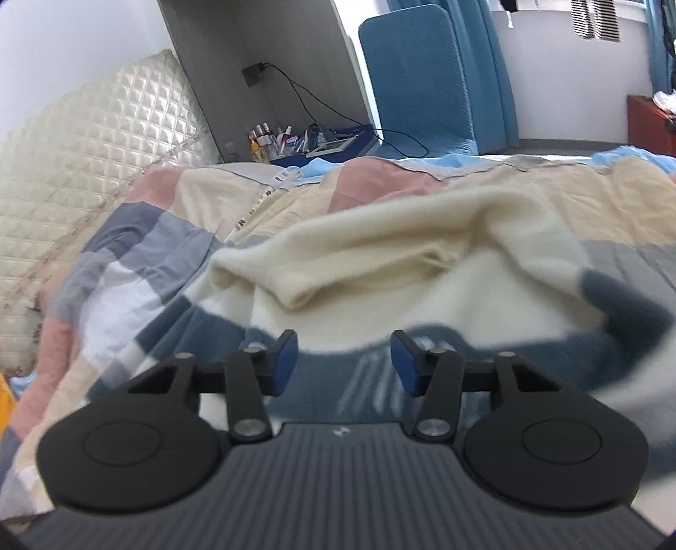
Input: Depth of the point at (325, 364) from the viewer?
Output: 9.4 inches
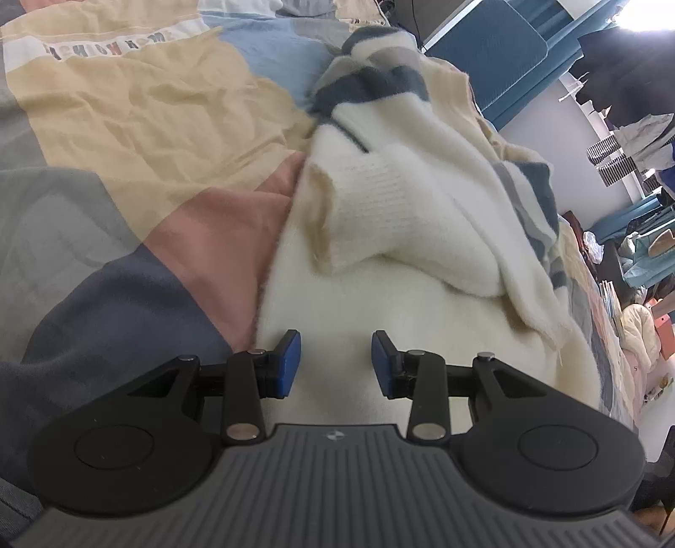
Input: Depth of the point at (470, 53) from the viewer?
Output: 39.6 inches
